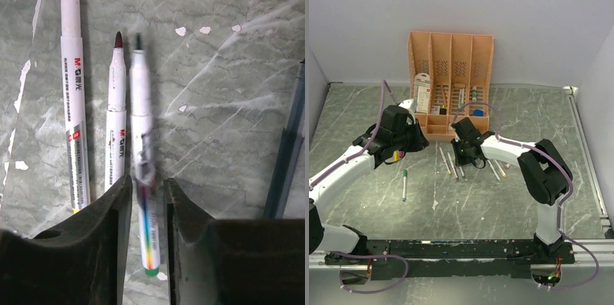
**Question:** how much to nudge the hand left or right for the green-ended pen at (141, 124)
Give it in m.
**Answer:** 0.003 m to the left.

**Question:** Should the TCP slide left or right to align with the dark pen at (293, 130)?
a: right b: left
**Answer:** a

**Question:** how far is the green-ended pen at (141, 124) in front of gripper along the direction its pointing
Give it in m.
**Answer:** 0.018 m.

